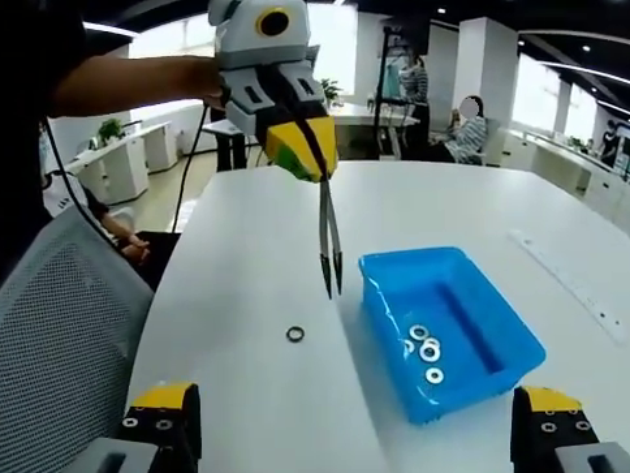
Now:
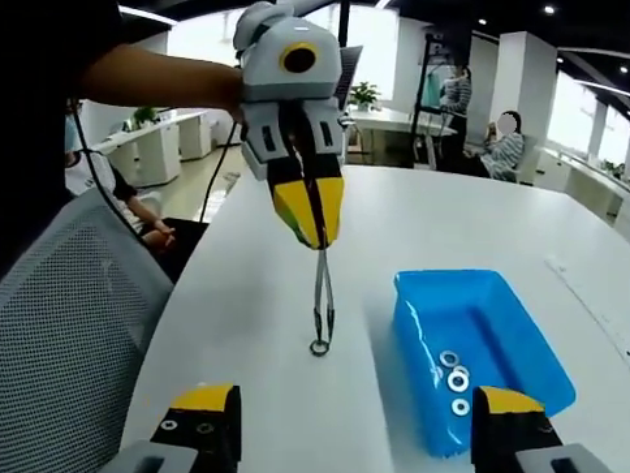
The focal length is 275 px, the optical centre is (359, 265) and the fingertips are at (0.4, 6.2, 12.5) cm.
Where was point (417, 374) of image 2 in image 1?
[389, 349]
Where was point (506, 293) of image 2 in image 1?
[470, 267]
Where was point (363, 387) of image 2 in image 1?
[340, 366]
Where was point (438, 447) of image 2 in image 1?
[416, 415]
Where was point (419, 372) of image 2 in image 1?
[391, 346]
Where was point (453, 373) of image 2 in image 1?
[424, 345]
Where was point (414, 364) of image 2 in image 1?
[385, 340]
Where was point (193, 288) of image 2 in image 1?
[172, 294]
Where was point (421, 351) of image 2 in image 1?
[390, 327]
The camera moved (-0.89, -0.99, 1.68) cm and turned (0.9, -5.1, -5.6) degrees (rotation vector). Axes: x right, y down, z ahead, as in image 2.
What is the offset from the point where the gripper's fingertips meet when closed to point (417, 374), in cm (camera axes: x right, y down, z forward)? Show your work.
Match in image 1: (389, 349)
Lens distortion: too large to triangulate
Depth by eye: about 20.5 cm
Right of the camera: about 4.6 cm
Down from the camera: about 8.7 cm
From the fingertips = (right, down, depth) - fingertips = (4.6, 8.7, 20.5) - (0.4, 6.2, 12.5) = (4.2, 2.5, 8.0) cm
Is that point where the fingertips would close? no
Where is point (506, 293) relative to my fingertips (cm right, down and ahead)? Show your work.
Match in image 1: (470, 267)
Lens distortion: too large to triangulate
Depth by eye: about 25.4 cm
Right of the camera: about 15.2 cm
Down from the camera: about 2.9 cm
From the fingertips = (right, down, depth) - fingertips = (15.2, 2.9, 25.4) - (0.4, 6.2, 12.5) = (14.8, -3.3, 12.9) cm
Is that point where the fingertips would close? no
